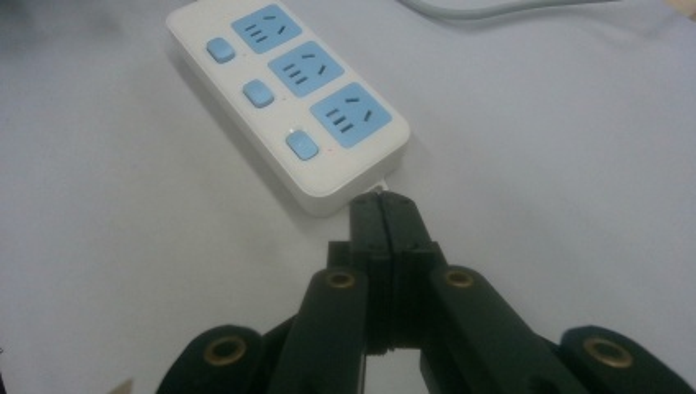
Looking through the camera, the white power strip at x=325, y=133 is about 19.0 centimeters away.
